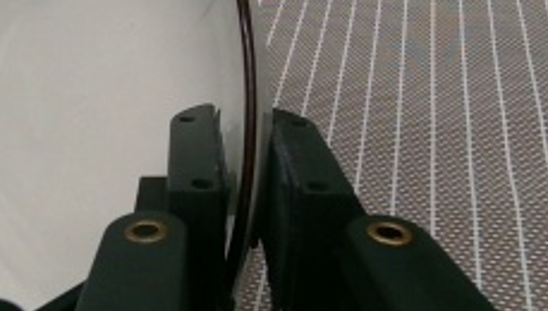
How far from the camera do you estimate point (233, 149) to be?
3.98 inches

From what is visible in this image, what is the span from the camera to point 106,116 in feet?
0.47

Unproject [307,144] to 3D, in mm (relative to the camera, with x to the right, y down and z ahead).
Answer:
(5, -2, 91)

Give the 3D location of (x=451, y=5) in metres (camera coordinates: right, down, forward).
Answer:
(0.087, -0.075, 0.272)

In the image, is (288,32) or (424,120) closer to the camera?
(424,120)

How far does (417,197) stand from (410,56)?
81 mm

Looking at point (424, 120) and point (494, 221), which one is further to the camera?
point (424, 120)

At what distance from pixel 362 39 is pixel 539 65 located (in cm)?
7.4

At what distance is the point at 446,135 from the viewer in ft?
0.70

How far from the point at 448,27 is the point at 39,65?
191 millimetres

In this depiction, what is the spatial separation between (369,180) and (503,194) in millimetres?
44

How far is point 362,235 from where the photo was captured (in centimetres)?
7.2

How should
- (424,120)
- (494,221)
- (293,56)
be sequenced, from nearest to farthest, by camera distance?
(494,221) → (424,120) → (293,56)

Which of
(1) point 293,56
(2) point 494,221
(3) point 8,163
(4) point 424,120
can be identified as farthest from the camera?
(1) point 293,56

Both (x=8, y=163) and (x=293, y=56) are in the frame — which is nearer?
(x=8, y=163)

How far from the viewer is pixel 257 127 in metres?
0.09

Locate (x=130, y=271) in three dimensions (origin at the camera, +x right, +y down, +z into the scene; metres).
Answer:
(-0.017, 0.014, 0.061)

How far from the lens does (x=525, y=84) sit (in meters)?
0.23

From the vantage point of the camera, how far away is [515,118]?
21.8 cm

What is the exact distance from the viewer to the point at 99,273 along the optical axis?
60 mm

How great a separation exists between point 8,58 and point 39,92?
1.9cm

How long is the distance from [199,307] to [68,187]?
3.55 inches

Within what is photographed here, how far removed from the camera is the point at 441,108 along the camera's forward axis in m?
0.22
